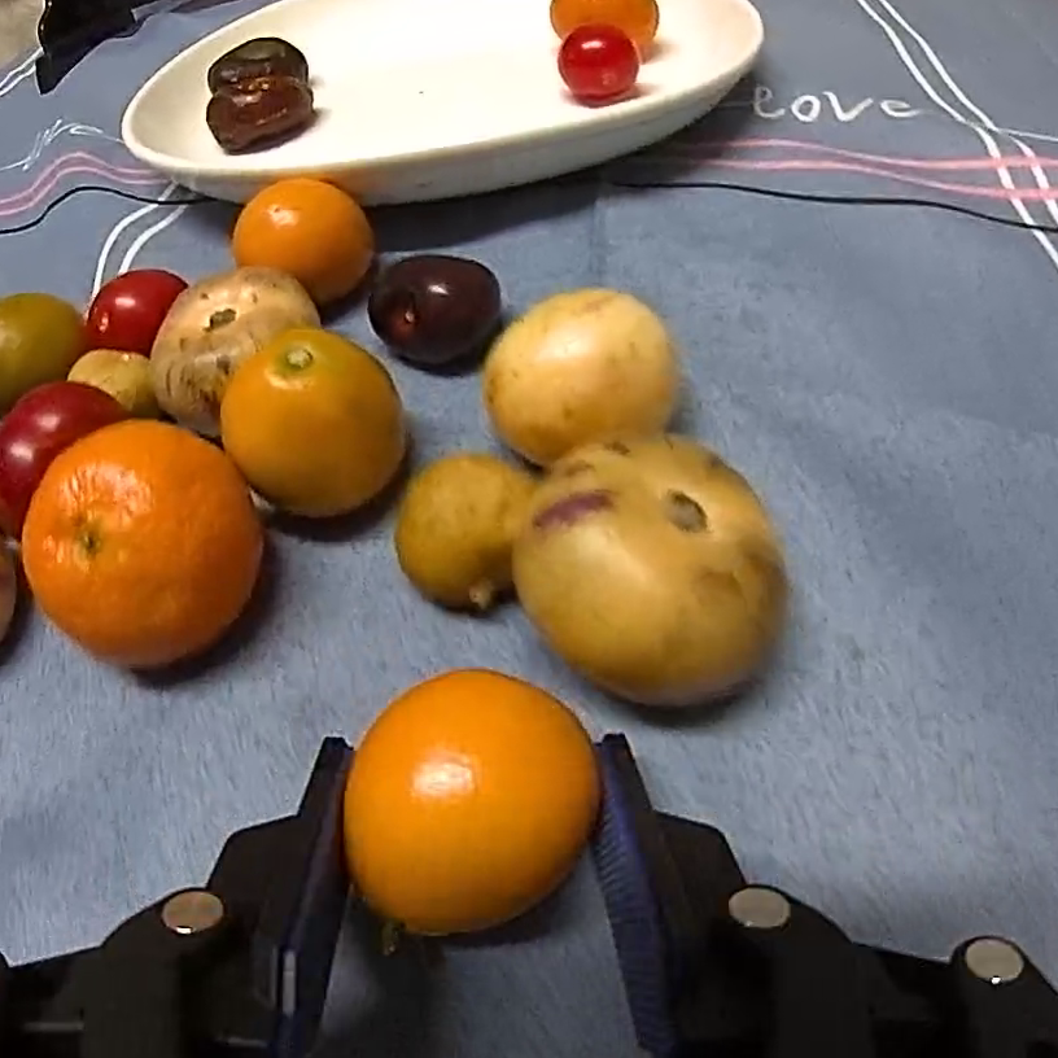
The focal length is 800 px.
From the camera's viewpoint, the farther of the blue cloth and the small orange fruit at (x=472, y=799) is the blue cloth.
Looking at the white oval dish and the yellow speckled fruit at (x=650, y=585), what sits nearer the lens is the yellow speckled fruit.
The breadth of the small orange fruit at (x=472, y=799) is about 3.4 centimetres.
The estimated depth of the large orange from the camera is 12.7 centimetres.
